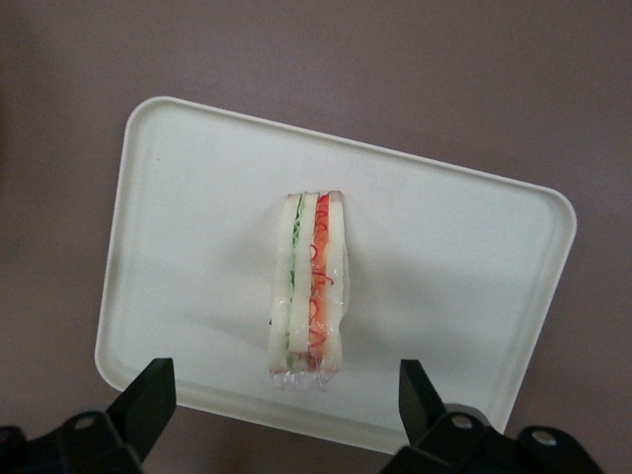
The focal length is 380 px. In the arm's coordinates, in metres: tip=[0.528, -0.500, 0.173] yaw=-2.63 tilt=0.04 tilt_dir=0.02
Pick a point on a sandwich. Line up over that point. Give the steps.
Sandwich: at (309, 295)
Where the gripper would land: (304, 303)
Offset right in the picture: about 0.003 m
Offset up in the picture: about 0.003 m
Picture right, in the arm's axes = (cos(yaw), sin(yaw)) = (cos(-2.63), sin(-2.63)) = (-0.872, -0.490)
Picture up, in the arm's axes = (-sin(yaw), cos(yaw)) = (0.490, -0.872)
Move = offset right * picture right + offset up * picture up = 0.003 * (-0.872, -0.490) + 0.003 * (0.490, -0.872) = (-0.001, -0.004) m
Target = tip + move = (0.528, -0.500) + (-0.001, -0.004) = (0.527, -0.504) m
Length of the move = sqrt((-0.001)^2 + (-0.004)^2) = 0.004 m
Lined up before the move (within 0.02 m)? 0.004 < 0.02, so yes
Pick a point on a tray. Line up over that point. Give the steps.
Tray: at (454, 268)
Where the gripper would land: (304, 303)
Offset right in the picture: about 0.124 m
Offset up in the picture: about 0.004 m
Picture right, in the arm's axes = (cos(yaw), sin(yaw)) = (cos(-2.63), sin(-2.63)) = (-0.872, -0.490)
Picture up, in the arm's axes = (-sin(yaw), cos(yaw)) = (0.490, -0.872)
Move = offset right * picture right + offset up * picture up = 0.124 * (-0.872, -0.490) + 0.004 * (0.490, -0.872) = (-0.106, -0.064) m
Target = tip + move = (0.528, -0.500) + (-0.106, -0.064) = (0.422, -0.564) m
Length of the move = sqrt((-0.106)^2 + (-0.064)^2) = 0.124 m
Lined up before the move (within 0.02 m)? 0.124 >= 0.02, so no
